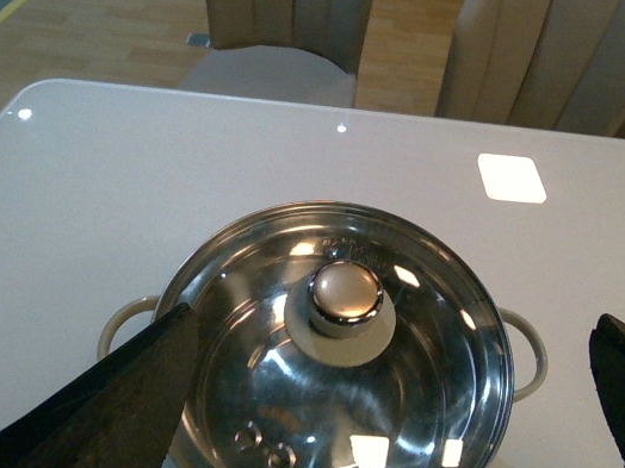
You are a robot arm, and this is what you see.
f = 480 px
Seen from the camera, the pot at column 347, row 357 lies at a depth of 279 mm.
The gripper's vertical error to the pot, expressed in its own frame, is 138 mm down.
